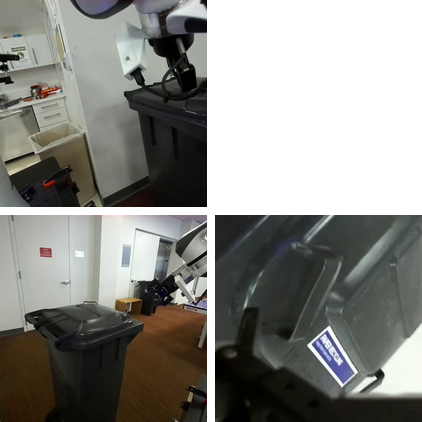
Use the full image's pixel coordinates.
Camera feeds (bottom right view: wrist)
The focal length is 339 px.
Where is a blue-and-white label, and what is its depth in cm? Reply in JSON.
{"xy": [332, 356], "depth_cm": 43.6}
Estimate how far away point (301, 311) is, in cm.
32.2
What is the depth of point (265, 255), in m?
0.303
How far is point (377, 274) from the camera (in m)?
0.365
